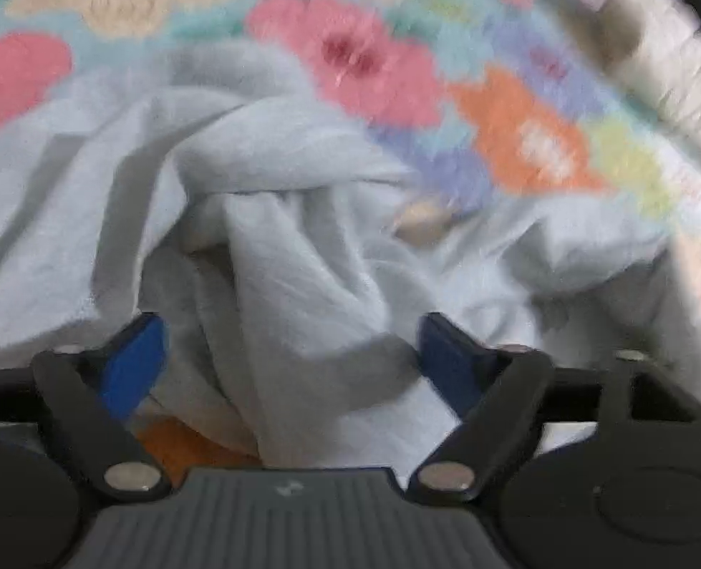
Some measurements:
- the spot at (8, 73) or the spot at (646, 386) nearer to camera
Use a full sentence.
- Between the spot at (646, 386) and the spot at (8, 73), the nearer to the camera turns out to be the spot at (646, 386).
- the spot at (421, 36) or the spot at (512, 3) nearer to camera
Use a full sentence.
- Between the spot at (512, 3) and the spot at (421, 36), the nearer to the camera turns out to be the spot at (421, 36).
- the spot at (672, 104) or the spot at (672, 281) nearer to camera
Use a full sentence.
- Between the spot at (672, 281) and the spot at (672, 104), the nearer to the camera turns out to be the spot at (672, 281).
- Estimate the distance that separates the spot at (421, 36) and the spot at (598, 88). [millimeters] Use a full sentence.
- From the spot at (421, 36) to the spot at (598, 88) it is 246 millimeters.
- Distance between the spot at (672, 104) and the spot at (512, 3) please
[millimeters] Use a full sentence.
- distance from the spot at (672, 104) to the spot at (512, 3) is roughly 229 millimeters
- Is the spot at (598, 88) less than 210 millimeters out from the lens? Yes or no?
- no
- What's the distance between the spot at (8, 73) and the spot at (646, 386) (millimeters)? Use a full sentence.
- The spot at (8, 73) and the spot at (646, 386) sit about 309 millimeters from each other.
